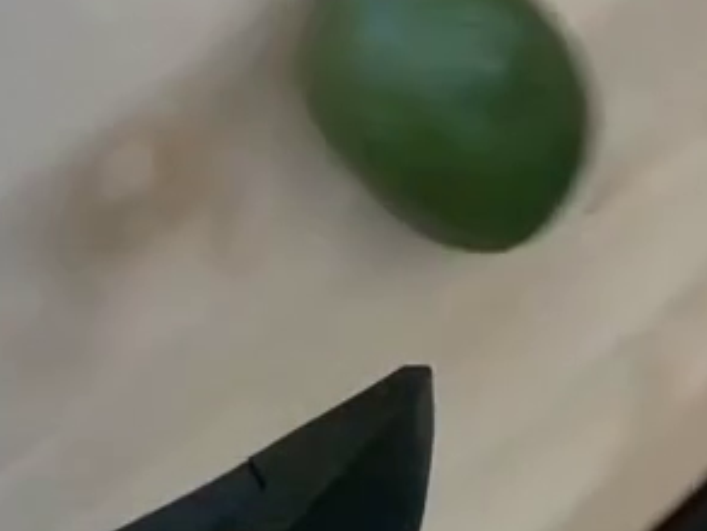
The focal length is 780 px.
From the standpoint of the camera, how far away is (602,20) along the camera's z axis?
198 mm

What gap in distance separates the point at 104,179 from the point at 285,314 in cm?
5.3

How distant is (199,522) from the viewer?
0.216 feet

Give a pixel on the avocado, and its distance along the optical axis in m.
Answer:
(442, 88), 0.140 m

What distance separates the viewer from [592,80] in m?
0.205

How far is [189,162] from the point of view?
18.0cm

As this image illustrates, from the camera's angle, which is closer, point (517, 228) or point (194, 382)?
point (517, 228)

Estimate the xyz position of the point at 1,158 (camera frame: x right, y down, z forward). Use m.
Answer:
(-0.066, -0.021, 0.168)

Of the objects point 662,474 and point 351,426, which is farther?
point 662,474

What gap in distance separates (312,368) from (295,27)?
3.41 inches

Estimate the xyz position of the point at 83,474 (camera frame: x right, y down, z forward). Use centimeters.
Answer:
(-6.2, 4.9, 20.2)

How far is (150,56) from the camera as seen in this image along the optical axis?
0.553 feet

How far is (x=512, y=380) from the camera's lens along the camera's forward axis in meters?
0.239

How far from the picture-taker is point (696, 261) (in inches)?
9.72

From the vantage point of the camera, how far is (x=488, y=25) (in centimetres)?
14.2

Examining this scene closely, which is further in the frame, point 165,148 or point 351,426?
point 165,148

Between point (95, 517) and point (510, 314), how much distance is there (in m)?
0.119

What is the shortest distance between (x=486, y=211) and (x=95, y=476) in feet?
0.384
